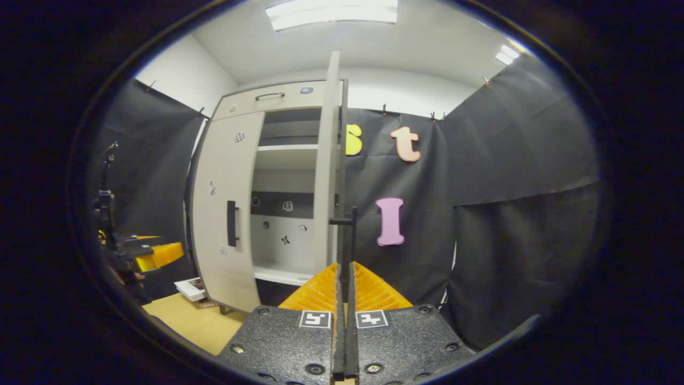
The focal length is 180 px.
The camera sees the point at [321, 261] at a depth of 17.5cm.
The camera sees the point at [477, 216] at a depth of 78.3cm.
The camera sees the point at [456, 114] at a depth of 89.4cm.
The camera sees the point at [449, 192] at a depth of 97.9cm.
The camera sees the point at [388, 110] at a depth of 114.5cm.
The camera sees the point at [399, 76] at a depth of 123.3cm.
